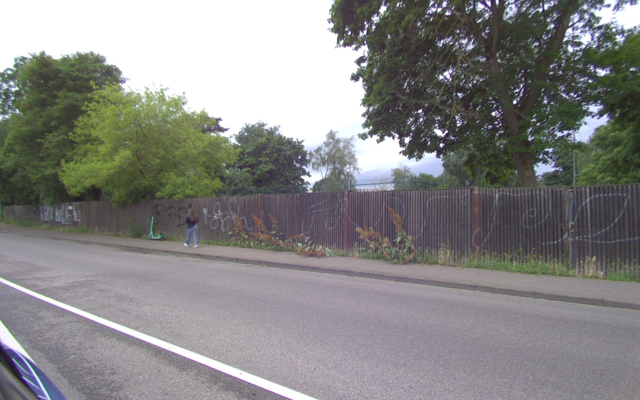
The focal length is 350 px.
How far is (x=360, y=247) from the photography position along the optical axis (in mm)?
11209

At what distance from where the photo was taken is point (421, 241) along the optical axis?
1018 cm

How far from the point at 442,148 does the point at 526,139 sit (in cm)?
351

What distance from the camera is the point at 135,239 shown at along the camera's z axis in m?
18.1

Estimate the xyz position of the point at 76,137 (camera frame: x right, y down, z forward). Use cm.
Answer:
(-1379, -342, 1959)

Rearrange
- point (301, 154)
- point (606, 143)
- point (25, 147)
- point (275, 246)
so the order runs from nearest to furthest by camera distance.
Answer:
1. point (275, 246)
2. point (25, 147)
3. point (606, 143)
4. point (301, 154)

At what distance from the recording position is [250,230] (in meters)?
14.2

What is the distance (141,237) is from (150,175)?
339cm

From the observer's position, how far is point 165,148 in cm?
1826

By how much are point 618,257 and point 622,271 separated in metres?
0.29

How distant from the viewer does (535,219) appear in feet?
27.9

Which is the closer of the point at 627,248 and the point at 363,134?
the point at 627,248

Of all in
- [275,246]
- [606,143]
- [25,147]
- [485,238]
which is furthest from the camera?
[606,143]

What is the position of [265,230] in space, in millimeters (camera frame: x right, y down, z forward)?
(-1983, 1084, 12786)

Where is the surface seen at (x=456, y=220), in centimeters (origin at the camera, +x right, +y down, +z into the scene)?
(374, 55, 965)

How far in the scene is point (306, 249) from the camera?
1189 cm

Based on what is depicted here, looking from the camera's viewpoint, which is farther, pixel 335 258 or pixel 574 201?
pixel 335 258

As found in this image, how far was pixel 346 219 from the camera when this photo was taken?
1159 cm

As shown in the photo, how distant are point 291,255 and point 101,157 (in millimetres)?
11637

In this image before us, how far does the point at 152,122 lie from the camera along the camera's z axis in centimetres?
1785

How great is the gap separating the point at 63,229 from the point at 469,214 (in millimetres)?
26788

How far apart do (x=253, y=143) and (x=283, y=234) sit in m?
58.7

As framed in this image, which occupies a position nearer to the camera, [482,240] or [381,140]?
[482,240]
